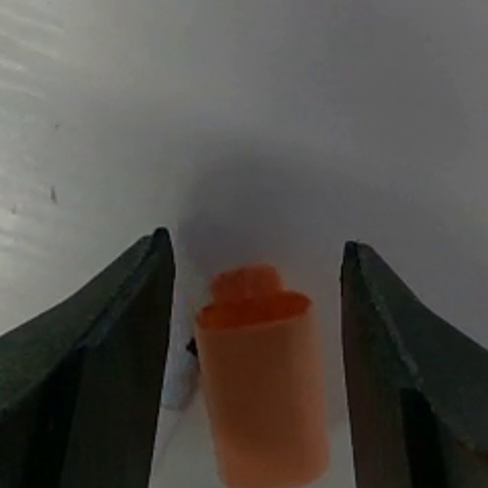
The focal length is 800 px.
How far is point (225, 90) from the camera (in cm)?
15.6
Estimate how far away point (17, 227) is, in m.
0.16
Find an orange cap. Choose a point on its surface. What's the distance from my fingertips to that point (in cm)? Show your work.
Where the fingertips would meet: pixel (257, 257), depth ≈ 14.9 cm
Orange cap: pixel (258, 331), depth ≈ 15.2 cm
Forward = object depth - fingertip depth = 15.2 - 14.9 = 0.3 cm
Right of the fingertips ≈ 0.0 cm
Down from the fingertips ≈ 1.4 cm
Total distance = √(forward² + right² + down²) = √(0.3² + 0.0² + 1.4²) = 1.4 cm
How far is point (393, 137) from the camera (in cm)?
16.4
